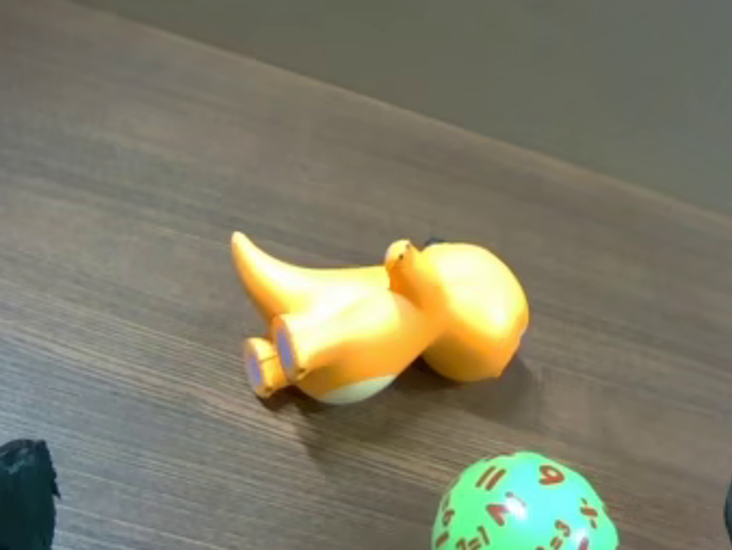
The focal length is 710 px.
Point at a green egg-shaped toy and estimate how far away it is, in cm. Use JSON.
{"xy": [527, 546], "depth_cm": 22.4}
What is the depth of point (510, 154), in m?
0.615
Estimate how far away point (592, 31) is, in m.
0.573
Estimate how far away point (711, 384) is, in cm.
42.2
